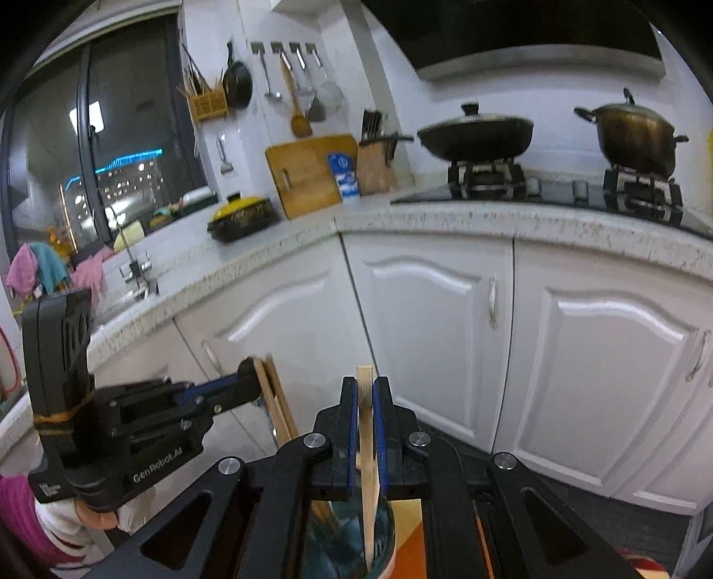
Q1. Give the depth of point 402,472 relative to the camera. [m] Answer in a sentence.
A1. The camera sees point 402,472 at a depth of 0.071 meters.

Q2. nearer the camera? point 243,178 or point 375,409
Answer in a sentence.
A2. In this photo, of point 243,178 and point 375,409, the one closer to the camera is point 375,409.

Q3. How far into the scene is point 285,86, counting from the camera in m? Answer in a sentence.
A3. From where the picture was taken, point 285,86 is about 0.717 meters away.

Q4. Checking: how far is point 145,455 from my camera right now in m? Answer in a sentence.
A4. Seen from the camera, point 145,455 lies at a depth of 0.088 meters.

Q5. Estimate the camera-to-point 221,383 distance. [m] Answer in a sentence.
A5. Point 221,383 appears at a camera distance of 0.166 meters.

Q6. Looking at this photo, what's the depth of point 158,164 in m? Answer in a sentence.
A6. The estimated depth of point 158,164 from the camera is 0.824 meters.

